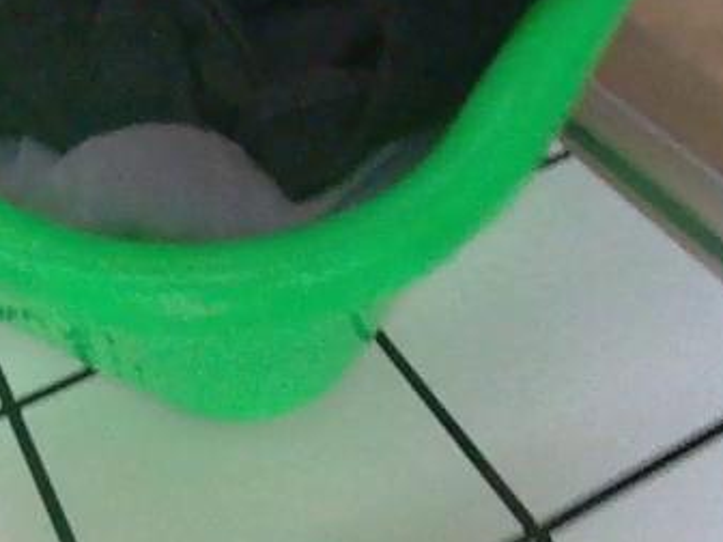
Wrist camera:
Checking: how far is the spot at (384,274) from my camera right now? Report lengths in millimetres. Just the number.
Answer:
135
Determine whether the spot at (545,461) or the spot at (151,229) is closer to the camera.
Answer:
spot at (151,229)
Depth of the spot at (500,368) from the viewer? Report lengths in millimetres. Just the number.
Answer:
235
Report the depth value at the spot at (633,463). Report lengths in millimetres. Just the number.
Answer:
217
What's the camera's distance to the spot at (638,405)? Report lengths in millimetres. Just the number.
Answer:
229
